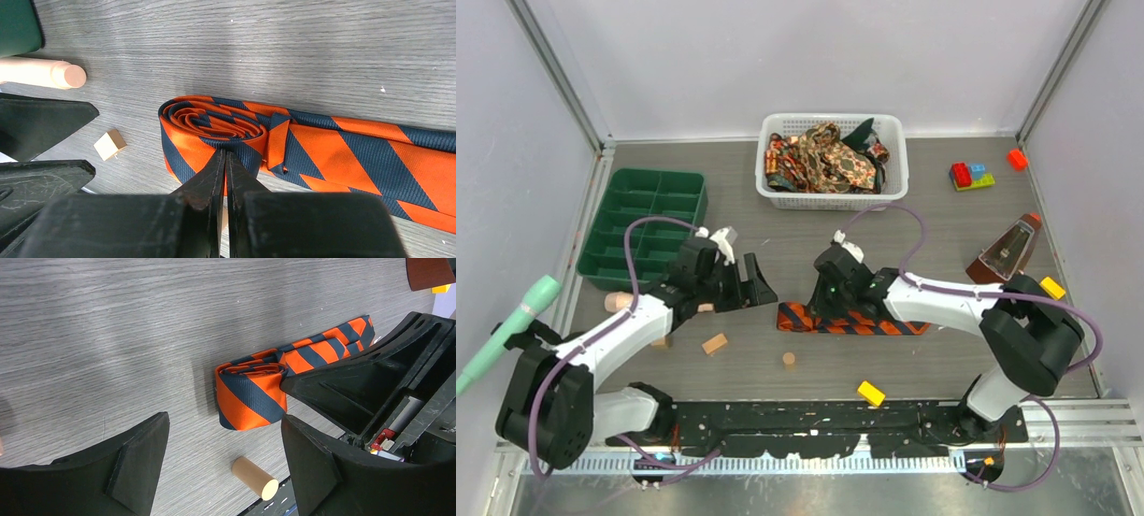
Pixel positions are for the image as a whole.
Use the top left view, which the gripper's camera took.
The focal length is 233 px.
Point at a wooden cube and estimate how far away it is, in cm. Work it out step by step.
Position in the image: (109, 144)
Endpoints: (102, 135), (117, 153)
Apparent size = √((117 − 102)² + (153 − 135)²) = 23 px
Real size ≈ 2.8 cm
Depth = focal length × real size / apparent size = 233 × 2.8 / 23 = 28.4 cm
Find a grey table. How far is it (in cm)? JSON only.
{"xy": [269, 48], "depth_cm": 14.7}
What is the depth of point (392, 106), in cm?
12.5
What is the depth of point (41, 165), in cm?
11.9
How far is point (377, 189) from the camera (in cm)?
13.4
